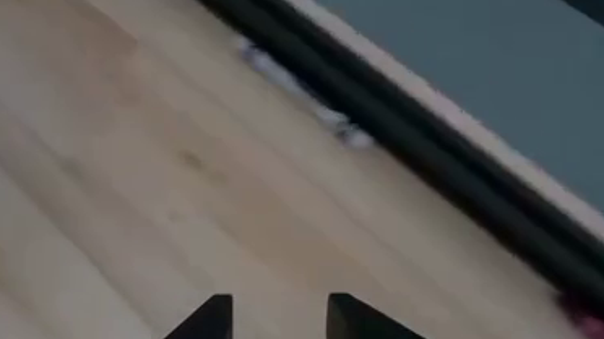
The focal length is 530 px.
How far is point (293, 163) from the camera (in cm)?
24.6
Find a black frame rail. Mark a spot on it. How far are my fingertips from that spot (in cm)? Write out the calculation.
Where the fingertips would meet: at (286, 314), depth ≈ 10.9 cm
Black frame rail: at (577, 261), depth ≈ 21.2 cm
Forward = object depth - fingertip depth = 21.2 - 10.9 = 10.3 cm
Right of the fingertips ≈ 12.8 cm
Down from the fingertips ≈ -0.3 cm
Distance = √(forward² + right² + down²) = √(10.3² + 12.8² + (-0.3)²) = 16.4 cm
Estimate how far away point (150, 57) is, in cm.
26.9
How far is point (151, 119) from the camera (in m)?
0.258
